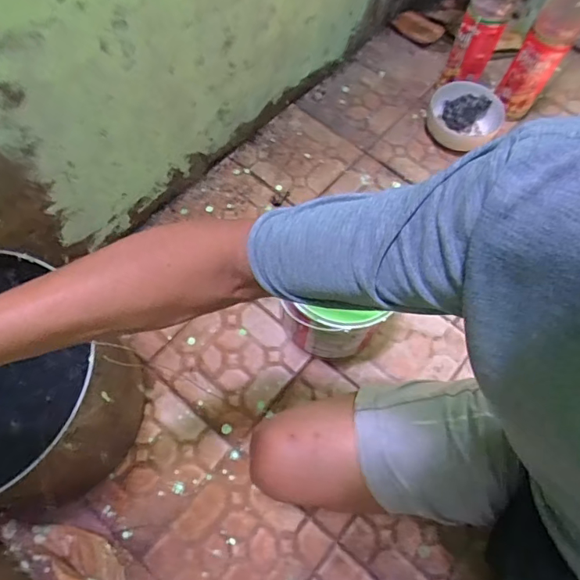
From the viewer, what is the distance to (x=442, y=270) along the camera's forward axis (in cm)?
23.8

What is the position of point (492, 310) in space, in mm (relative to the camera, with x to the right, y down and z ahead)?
(103, 11, 234)

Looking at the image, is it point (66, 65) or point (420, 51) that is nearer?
point (66, 65)

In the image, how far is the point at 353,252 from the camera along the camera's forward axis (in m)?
0.264

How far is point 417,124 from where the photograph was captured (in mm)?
1011

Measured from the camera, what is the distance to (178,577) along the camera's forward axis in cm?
65.0

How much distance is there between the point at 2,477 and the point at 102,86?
482mm

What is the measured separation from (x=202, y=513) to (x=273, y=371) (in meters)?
0.237

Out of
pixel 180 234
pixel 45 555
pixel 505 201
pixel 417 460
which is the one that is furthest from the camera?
pixel 45 555

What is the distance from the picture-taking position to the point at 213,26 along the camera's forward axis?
0.688m

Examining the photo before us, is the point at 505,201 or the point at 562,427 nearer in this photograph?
the point at 505,201

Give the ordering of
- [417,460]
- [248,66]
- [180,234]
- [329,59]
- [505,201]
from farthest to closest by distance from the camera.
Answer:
[329,59] → [248,66] → [417,460] → [180,234] → [505,201]

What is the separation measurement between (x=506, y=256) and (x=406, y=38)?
1.047 m

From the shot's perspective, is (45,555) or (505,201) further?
(45,555)

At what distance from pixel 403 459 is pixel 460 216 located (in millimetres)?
342

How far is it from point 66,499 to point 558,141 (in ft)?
2.493

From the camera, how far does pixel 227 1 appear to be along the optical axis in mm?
681

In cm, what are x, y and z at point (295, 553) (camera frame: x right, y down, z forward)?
(0.7, 38.0, 66.5)

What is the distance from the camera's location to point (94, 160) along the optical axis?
2.212 ft

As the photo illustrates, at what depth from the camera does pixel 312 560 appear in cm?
66.2

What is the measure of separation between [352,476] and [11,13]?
596 millimetres

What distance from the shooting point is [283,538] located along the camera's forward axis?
67.2 cm

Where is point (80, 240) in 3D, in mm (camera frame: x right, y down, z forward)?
(-342, -81, 754)
